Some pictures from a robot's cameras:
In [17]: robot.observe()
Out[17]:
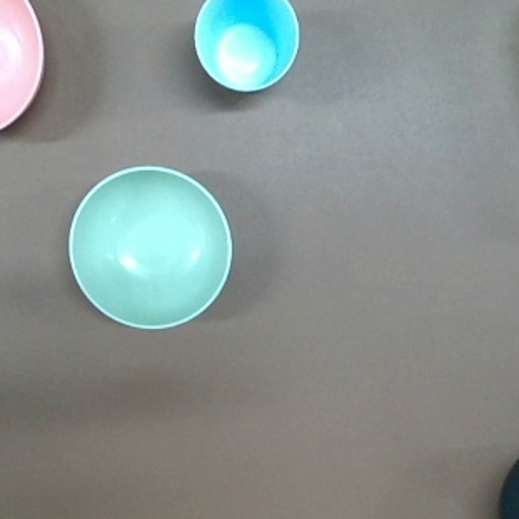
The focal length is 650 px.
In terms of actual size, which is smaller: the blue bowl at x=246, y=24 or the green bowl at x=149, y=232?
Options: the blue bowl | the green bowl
the blue bowl
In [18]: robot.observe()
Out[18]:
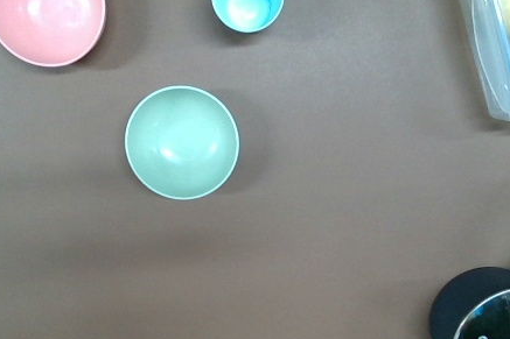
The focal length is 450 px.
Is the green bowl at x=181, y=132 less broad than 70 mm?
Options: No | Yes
No
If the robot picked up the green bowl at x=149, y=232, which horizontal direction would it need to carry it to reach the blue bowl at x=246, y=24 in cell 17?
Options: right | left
right
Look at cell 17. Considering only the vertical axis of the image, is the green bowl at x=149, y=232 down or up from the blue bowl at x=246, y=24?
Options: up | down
down
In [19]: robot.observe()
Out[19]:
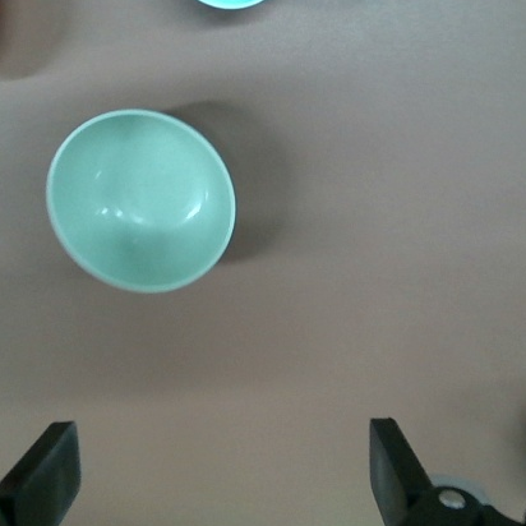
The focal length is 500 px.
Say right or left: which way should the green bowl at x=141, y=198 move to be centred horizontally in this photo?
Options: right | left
right
